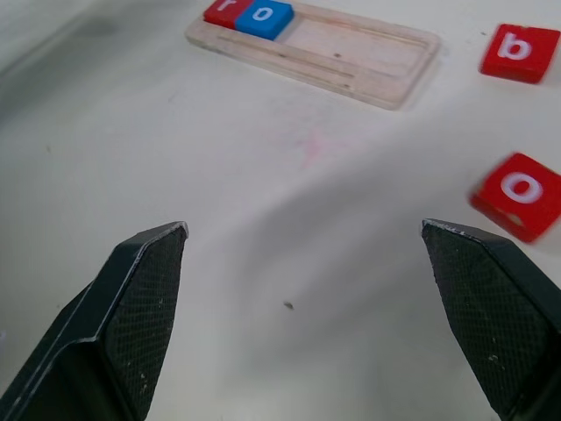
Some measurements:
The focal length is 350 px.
- the spot at pixel 244,190 depth (centimetres): 18.3
- camera-nearest of the spot at pixel 294,149 and the spot at pixel 471,266: spot at pixel 471,266
- the spot at pixel 287,85 z distance from camera (centimetres): 21.5
- farther from viewpoint the spot at pixel 492,360 vs the spot at pixel 419,27: spot at pixel 419,27
- the spot at pixel 419,27 → the spot at pixel 351,287 length (centimetres): 17.3
- Euclidean distance the spot at pixel 294,149 to the spot at pixel 244,190 (centimetres): 3.5
- Euclidean distance the spot at pixel 287,85 to the spot at pixel 471,266 (centimetres): 16.8
- lens-to-spot at pixel 351,287 distance (centimetres): 14.5
